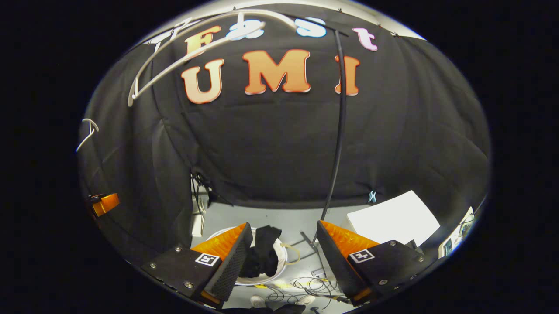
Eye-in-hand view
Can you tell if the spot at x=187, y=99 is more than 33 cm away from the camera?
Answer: yes
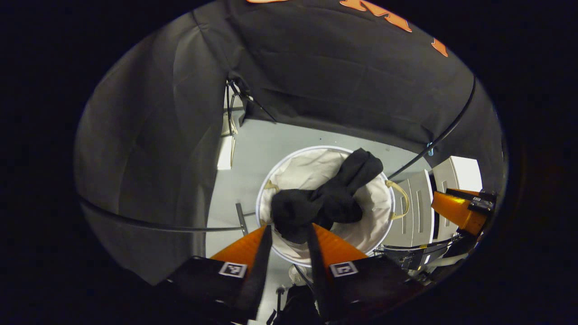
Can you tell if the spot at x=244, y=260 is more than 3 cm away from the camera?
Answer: yes
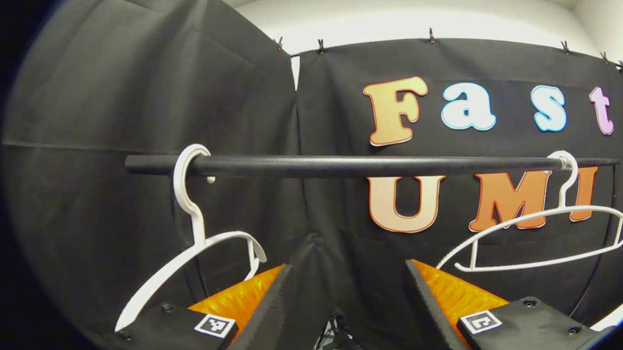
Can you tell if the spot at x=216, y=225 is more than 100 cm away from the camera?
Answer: no
